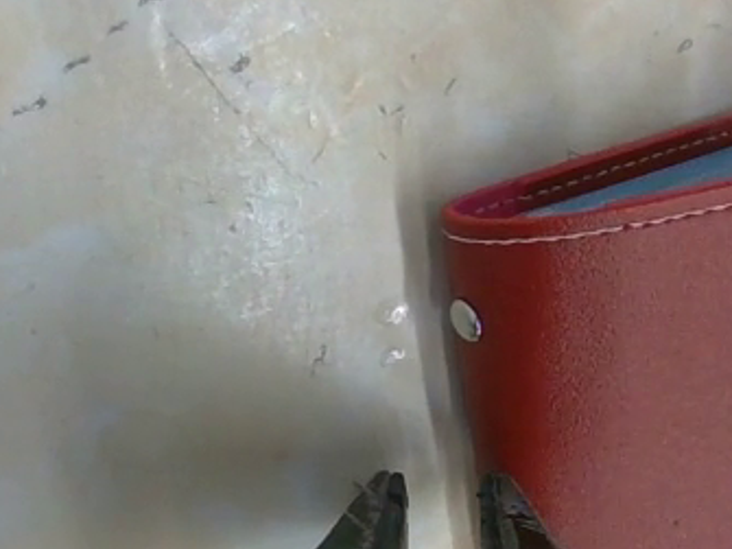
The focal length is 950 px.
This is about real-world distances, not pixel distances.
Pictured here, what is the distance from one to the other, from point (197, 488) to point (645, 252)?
0.072 meters

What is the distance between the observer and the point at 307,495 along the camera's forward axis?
0.143 m

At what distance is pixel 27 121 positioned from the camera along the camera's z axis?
115 millimetres

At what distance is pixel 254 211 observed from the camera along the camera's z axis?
13.0 cm

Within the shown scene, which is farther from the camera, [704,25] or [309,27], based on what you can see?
[704,25]

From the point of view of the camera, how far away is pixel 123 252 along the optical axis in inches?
4.84

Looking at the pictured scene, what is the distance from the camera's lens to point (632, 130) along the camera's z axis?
15.9 centimetres

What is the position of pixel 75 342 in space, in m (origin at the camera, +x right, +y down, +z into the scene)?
(-0.037, 0.009, 0.122)

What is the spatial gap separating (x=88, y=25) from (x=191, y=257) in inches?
1.19

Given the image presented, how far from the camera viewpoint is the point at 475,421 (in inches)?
5.74

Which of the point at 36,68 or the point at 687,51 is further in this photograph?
the point at 687,51

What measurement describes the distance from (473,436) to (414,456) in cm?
1.0

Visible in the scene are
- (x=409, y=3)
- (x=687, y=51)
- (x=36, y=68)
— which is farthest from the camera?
(x=687, y=51)

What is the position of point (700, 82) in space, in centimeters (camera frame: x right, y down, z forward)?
(5.8, -3.3, 16.4)

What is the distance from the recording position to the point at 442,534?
0.158 m

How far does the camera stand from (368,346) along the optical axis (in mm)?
143

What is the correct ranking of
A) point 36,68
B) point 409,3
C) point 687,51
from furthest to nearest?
point 687,51 > point 409,3 > point 36,68

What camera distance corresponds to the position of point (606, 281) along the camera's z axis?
0.432ft

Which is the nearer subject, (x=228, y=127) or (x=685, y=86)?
(x=228, y=127)

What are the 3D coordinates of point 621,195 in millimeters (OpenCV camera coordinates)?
(41, -12, 152)

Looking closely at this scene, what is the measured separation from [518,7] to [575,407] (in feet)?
0.197

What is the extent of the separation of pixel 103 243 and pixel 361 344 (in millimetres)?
41

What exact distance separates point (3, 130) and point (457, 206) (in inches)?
2.41
